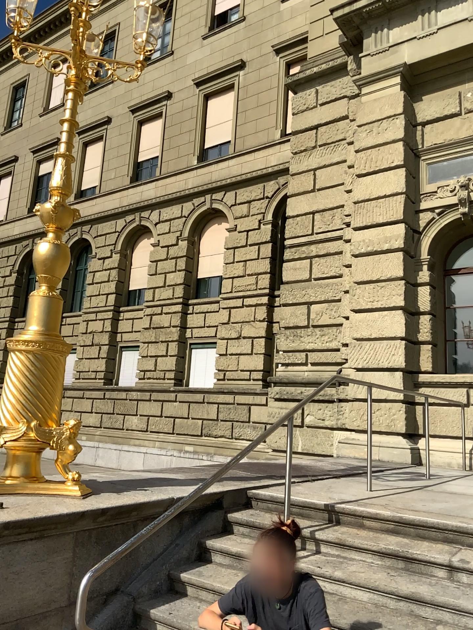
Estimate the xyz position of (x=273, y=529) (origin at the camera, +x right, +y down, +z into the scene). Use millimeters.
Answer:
(164, 957, 2273)

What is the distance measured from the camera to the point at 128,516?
135 inches

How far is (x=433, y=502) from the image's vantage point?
4.10 metres

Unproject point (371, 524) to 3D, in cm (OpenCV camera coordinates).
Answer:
(97, 153, 371)

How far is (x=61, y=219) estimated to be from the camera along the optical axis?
3.66m

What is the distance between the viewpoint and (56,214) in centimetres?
367

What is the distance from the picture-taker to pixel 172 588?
3.46 meters

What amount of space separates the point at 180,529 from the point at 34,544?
122 centimetres

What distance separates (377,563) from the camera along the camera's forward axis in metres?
3.24

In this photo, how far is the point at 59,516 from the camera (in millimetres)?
2945

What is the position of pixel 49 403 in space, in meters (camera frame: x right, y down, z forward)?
(-1.23, 0.63, 3.48)

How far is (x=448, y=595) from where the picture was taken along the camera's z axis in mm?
2857

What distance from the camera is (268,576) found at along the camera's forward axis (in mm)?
2291

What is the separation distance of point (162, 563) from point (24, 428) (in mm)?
1275
